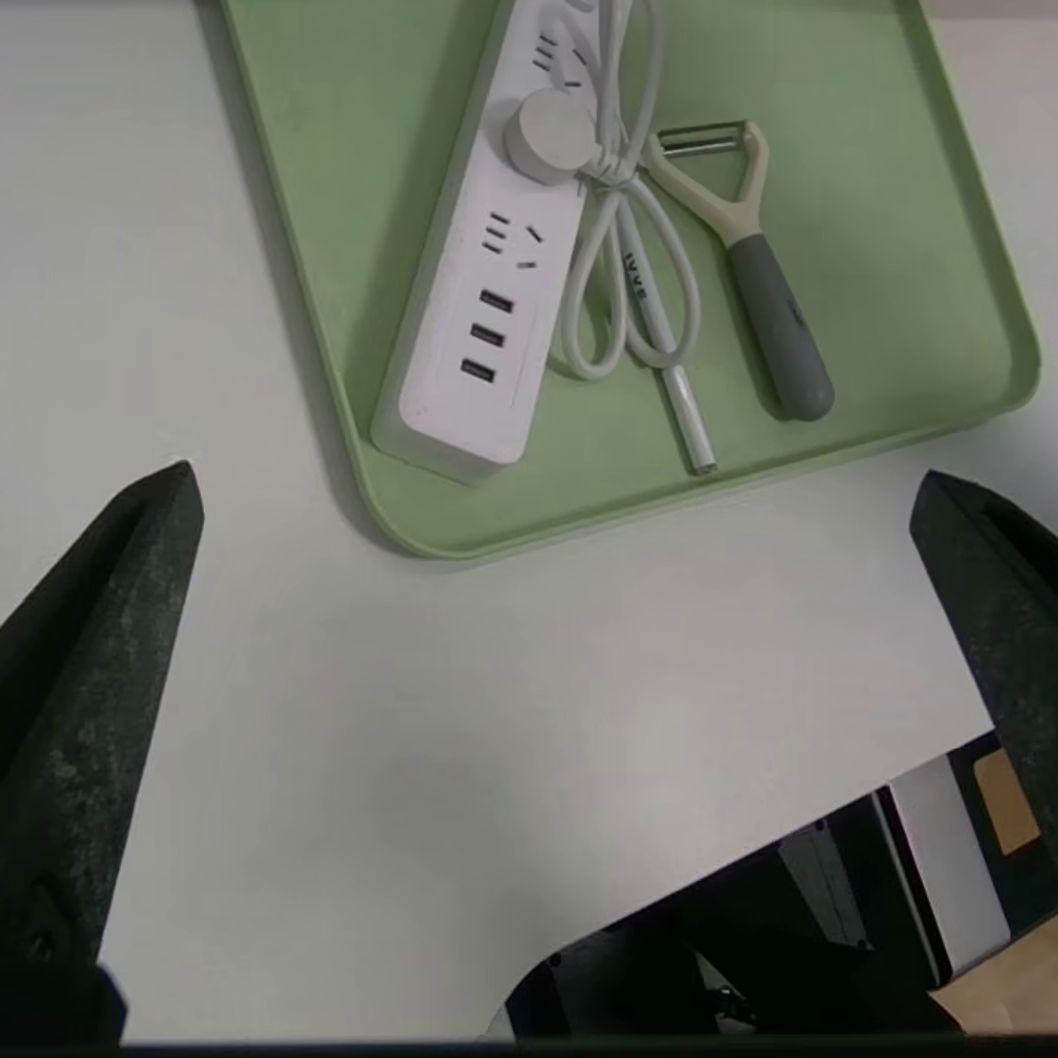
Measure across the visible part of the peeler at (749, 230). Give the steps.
True size ≈ 12.1 cm
Opposite edges: (690, 126), (822, 358)
Apparent size = √((822 − 690)² + (358 − 126)²) = 267 px
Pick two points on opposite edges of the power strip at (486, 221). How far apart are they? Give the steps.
True size ≈ 5.2 cm
Opposite edges: (437, 207), (573, 247)
Apparent size = √((573 − 437)² + (247 − 207)²) = 142 px
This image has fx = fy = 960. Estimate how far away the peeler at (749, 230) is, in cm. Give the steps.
Depth = focal length × true size / apparent size = 960 × 12.1 / 267 = 43.5 cm
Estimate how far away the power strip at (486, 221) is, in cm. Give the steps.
Depth = focal length × true size / apparent size = 960 × 5.2 / 142 = 35.2 cm
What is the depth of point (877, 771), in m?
0.412
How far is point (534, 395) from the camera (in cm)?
33.8
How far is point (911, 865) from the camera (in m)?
0.534
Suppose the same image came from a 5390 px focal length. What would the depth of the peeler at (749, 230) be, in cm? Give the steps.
Depth = focal length × true size / apparent size = 5390 × 12.1 / 267 = 244.3 cm
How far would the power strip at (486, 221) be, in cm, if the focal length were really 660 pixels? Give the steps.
Depth = focal length × true size / apparent size = 660 × 5.2 / 142 = 24.2 cm
